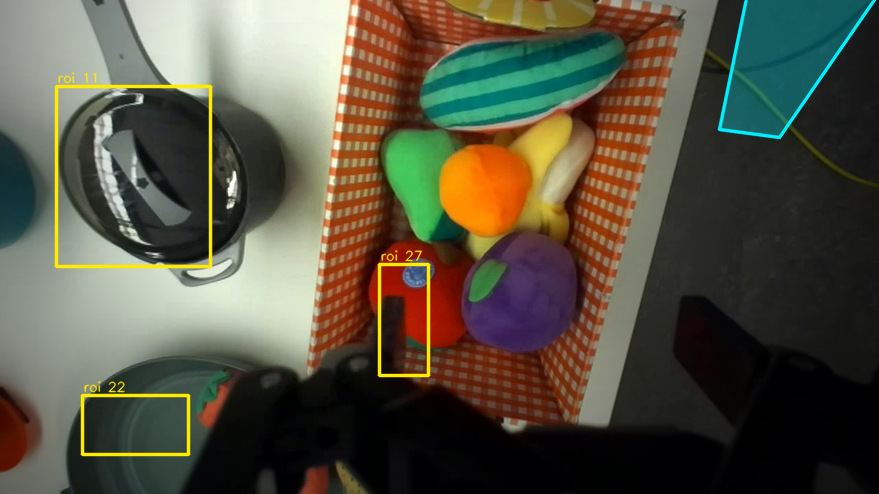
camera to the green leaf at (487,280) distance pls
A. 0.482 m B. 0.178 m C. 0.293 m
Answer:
C
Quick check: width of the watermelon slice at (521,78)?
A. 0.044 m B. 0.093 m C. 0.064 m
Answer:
A
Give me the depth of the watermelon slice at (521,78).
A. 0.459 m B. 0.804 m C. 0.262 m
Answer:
C
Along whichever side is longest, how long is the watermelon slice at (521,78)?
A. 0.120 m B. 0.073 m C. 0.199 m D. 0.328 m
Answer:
A
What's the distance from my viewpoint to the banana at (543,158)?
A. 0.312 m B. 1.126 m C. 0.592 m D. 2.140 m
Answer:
A
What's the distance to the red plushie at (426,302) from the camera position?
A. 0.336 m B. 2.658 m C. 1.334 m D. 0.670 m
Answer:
A
